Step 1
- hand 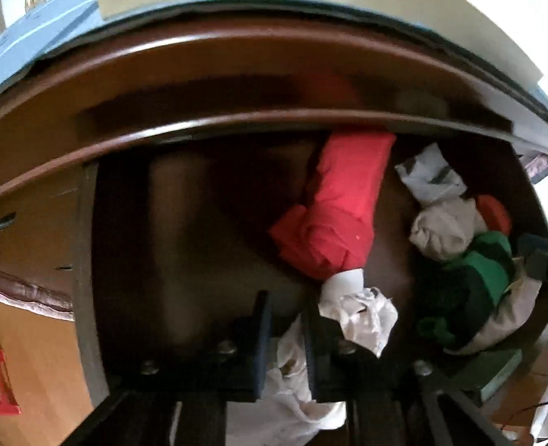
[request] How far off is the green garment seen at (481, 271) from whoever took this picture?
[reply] approximately 13.4cm
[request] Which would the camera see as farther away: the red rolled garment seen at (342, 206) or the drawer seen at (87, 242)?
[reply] the red rolled garment
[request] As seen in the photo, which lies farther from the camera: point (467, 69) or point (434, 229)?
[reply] point (434, 229)
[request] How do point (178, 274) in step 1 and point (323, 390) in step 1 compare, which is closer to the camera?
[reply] point (323, 390) in step 1
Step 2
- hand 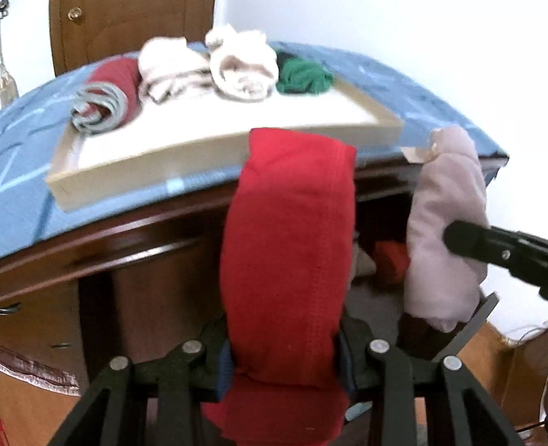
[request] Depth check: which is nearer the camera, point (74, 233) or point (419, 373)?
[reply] point (419, 373)
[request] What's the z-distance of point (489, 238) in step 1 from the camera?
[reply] approximately 16.7cm
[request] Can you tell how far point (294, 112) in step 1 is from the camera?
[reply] approximately 10.4cm
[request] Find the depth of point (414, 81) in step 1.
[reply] approximately 8.1cm
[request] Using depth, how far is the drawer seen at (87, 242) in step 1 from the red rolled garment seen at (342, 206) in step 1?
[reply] approximately 14.9cm
